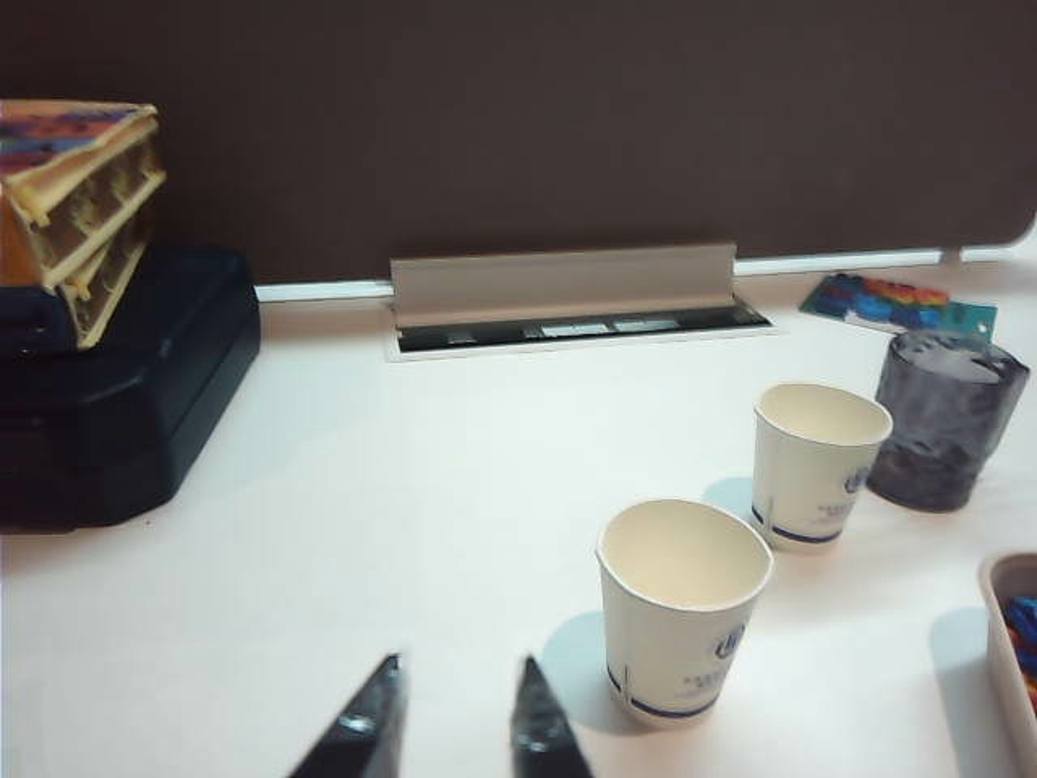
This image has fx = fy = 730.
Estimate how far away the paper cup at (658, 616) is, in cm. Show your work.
True span ≈ 10.0 cm
Edge pixels: (622, 704), (705, 505)
Span in pixels = √((705 − 622)² + (704 − 505)²) = 216 px
Depth = focal length × true span ÷ span in pixels = 730 × 10.0 ÷ 216 = 33.8 cm
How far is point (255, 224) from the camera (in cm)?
71.1
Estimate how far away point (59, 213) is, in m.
0.435
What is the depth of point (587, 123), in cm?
73.0
